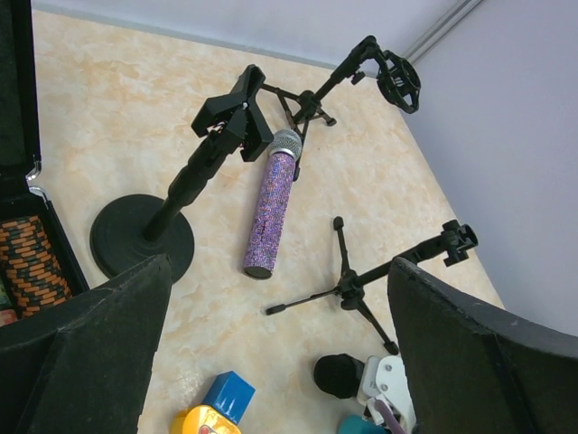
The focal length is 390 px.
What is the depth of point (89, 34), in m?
0.514
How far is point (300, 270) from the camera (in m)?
0.532
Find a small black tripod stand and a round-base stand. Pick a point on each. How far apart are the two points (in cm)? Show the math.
Small black tripod stand: pixel (453, 241), depth ≈ 40.6 cm
Round-base stand: pixel (121, 249), depth ≈ 39.1 cm
Difference across the image ≈ 34.1 cm
Depth difference = 40.6 - 39.1 = 1.5 cm
Straight-line distance = √(difference across the image² + depth difference²) = √(34.1² + 1.5²) = 34.1 cm
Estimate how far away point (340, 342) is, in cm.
51.5
